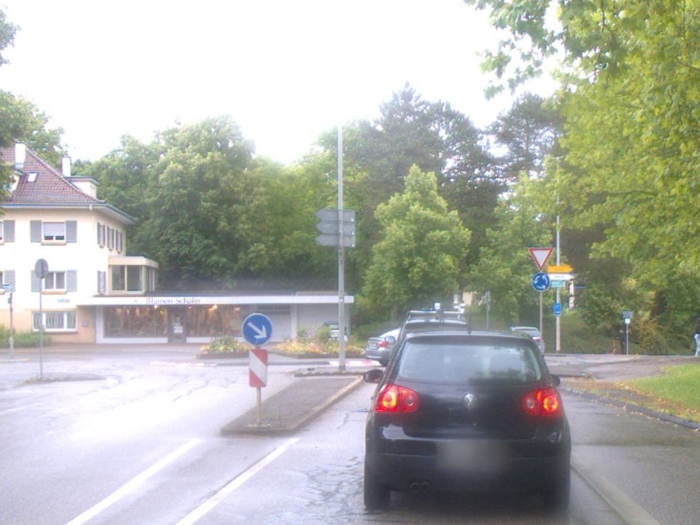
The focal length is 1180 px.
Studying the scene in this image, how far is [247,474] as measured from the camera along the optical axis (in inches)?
470

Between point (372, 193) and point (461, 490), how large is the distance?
70.9 meters

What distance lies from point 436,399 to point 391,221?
64.5m

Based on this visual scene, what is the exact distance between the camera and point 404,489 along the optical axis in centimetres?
927

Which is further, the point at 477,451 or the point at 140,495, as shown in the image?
the point at 140,495

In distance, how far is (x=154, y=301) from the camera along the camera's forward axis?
80.0 meters

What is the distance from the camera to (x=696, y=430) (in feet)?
58.6

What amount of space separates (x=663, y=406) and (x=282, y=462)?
9982 millimetres

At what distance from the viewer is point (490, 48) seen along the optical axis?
13144mm

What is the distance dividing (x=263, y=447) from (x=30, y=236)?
70.4 metres

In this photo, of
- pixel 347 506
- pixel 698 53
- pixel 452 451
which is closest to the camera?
pixel 452 451

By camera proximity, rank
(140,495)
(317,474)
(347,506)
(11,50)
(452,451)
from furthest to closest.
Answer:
(11,50) → (317,474) → (140,495) → (347,506) → (452,451)

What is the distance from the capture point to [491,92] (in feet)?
41.5

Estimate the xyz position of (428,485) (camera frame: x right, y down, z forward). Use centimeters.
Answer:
(62, 168, 921)

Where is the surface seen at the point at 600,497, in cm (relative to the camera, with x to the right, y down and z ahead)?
(219, 196, 1011)

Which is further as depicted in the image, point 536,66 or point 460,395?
point 536,66

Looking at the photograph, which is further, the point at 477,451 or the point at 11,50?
the point at 11,50

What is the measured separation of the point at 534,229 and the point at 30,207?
33638 mm

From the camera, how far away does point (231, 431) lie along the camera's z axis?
15.9 metres

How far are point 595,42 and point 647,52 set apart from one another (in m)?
2.64

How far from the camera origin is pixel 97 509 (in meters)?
9.70

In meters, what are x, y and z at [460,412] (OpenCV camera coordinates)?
(0.86, 1.11, 9.08)

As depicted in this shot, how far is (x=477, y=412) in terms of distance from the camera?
29.8ft
